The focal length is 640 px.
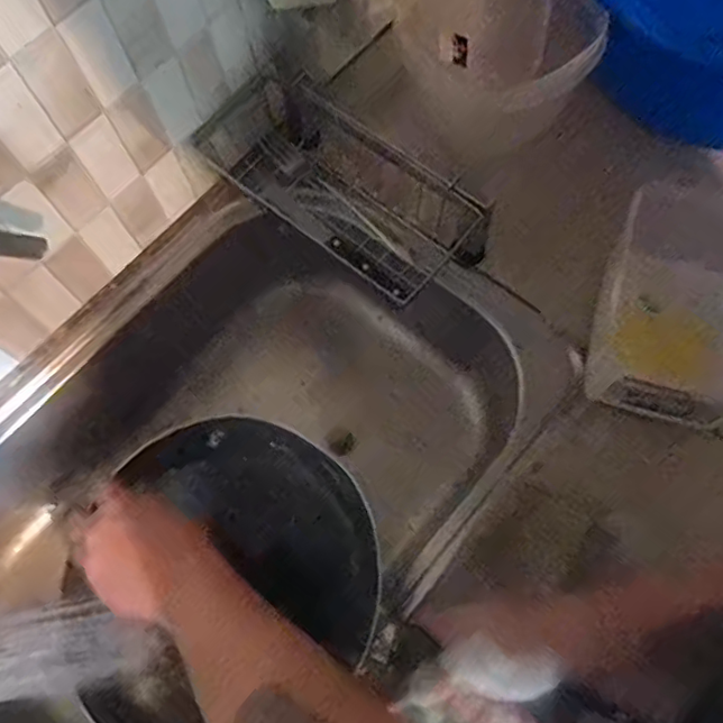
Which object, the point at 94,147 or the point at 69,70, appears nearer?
the point at 69,70

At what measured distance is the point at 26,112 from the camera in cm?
43.9

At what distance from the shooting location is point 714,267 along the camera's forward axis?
55.2 cm

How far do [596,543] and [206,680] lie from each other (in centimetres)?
29.1

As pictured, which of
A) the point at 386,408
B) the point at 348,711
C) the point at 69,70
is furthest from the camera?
the point at 386,408

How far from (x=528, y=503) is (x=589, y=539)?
0.051 metres

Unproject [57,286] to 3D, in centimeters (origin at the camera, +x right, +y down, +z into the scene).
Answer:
(-26.6, -6.5, 55.8)

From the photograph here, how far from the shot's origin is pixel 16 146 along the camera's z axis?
44.9 centimetres

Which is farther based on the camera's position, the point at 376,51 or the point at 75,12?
the point at 376,51

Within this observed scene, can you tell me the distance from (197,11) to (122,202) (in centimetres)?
16.7

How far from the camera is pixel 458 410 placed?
27.51 inches

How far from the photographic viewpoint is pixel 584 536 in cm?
47.9

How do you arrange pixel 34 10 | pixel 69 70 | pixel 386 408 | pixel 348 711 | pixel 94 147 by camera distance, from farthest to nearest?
pixel 386 408
pixel 94 147
pixel 69 70
pixel 34 10
pixel 348 711

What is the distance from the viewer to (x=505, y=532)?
49.6 cm

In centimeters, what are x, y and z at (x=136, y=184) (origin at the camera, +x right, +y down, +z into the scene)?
(-19.6, -15.4, 55.5)

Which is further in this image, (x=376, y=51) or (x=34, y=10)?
(x=376, y=51)

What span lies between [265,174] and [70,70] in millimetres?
213

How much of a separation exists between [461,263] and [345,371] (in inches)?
8.29

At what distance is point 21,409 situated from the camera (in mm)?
603

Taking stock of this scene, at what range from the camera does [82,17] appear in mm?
429

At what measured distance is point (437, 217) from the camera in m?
0.582

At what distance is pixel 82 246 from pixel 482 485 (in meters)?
0.392

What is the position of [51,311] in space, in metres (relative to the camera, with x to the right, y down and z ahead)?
(-0.278, -0.045, 0.570)
